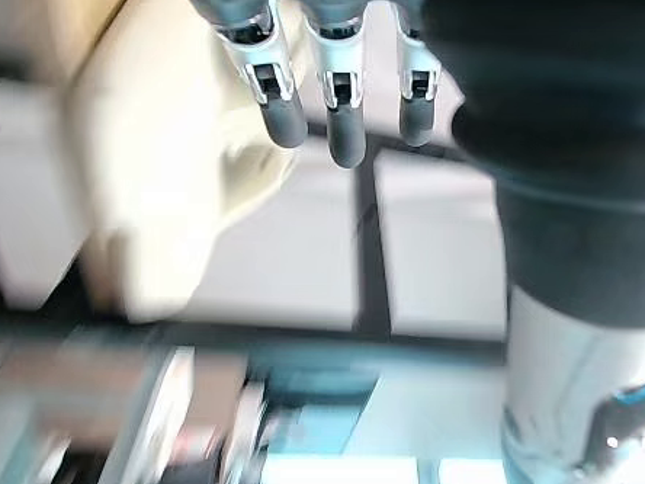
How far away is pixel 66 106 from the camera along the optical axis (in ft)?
0.50

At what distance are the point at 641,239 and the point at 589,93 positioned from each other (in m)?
0.02

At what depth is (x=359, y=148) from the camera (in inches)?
6.30

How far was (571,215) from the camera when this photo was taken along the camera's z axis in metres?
0.05

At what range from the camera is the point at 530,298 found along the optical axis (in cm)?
5.8

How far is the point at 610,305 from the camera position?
5.0cm

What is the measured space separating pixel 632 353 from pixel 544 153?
30 mm

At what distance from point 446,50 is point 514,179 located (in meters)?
0.02

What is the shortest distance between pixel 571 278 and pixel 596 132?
19mm

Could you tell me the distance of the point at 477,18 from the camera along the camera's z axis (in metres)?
0.04

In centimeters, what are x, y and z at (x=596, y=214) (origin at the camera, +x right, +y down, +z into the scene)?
(3.1, -0.3, 4.5)

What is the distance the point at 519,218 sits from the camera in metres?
0.05

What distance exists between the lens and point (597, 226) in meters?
0.05

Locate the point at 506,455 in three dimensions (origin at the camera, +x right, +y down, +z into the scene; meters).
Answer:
(0.035, 0.041, 0.082)

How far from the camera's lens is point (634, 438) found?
0.198ft

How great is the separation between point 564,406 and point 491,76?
0.161ft

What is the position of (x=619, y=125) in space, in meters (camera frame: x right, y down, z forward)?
(0.031, -0.012, 0.041)
